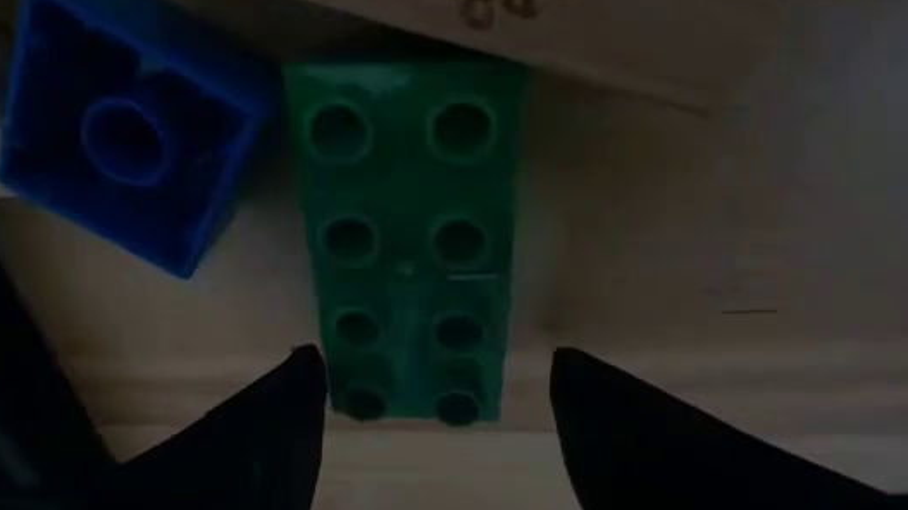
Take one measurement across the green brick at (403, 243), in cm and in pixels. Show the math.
True size: about 3.1 cm
Edges: (308, 246), (512, 241)
Apparent size = sqrt((512 - 308)^2 + (246 - 241)^2) = 204 px
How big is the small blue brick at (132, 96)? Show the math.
True size: about 3.5 cm
Edges: (70, 217), (177, 9)
Apparent size = sqrt((177 - 70)^2 + (217 - 9)^2) = 234 px
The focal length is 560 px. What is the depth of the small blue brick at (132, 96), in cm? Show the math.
Distance = focal length * true size / apparent size = 560 * 3.5 / 234 = 8.4 cm
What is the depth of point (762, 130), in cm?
8.7
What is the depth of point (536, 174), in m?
0.096
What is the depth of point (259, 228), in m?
0.108
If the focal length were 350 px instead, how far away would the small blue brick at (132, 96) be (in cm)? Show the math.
Distance = focal length * true size / apparent size = 350 * 3.5 / 234 = 5.2 cm
